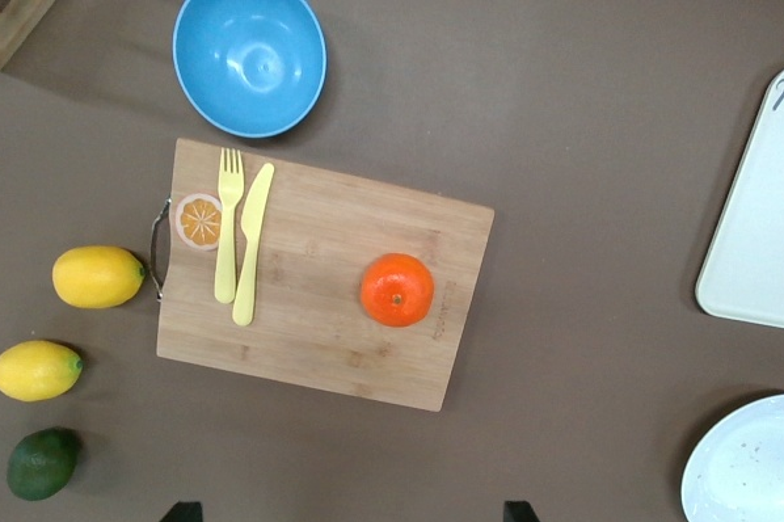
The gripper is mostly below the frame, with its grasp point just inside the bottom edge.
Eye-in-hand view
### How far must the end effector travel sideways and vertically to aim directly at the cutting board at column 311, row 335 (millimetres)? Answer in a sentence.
74mm to the left and 11mm up should do it.

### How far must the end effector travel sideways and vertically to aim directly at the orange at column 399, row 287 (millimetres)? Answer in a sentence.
21mm to the right and 65mm up should do it.

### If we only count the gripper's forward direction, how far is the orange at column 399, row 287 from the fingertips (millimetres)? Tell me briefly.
Looks like 329mm.

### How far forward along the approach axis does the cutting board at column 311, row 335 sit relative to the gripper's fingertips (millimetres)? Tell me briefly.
399mm more.

